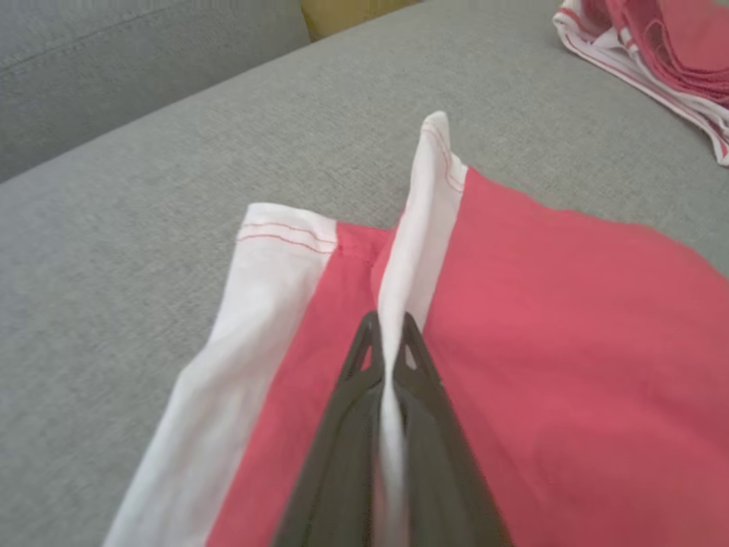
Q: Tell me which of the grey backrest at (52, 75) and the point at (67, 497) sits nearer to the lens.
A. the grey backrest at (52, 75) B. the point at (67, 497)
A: B
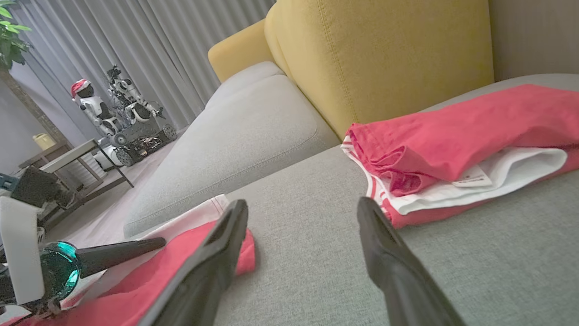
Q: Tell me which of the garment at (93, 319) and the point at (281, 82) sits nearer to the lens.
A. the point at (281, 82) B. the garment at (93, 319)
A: B
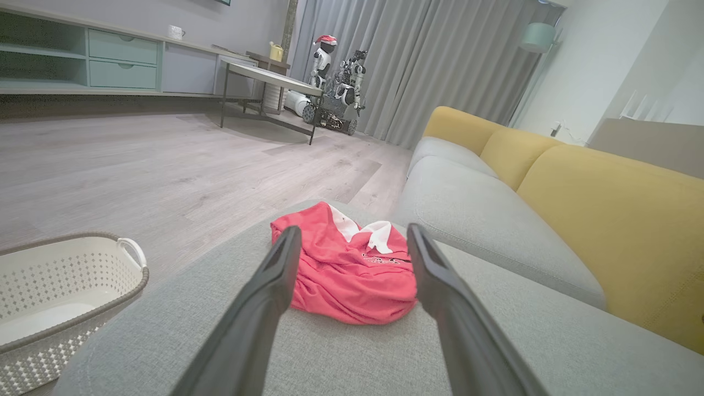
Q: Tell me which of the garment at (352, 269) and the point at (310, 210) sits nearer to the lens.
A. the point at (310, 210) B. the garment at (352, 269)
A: B
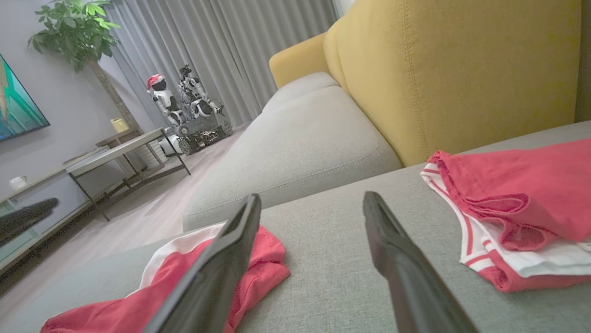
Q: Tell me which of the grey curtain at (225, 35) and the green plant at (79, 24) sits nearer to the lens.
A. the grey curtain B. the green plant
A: B
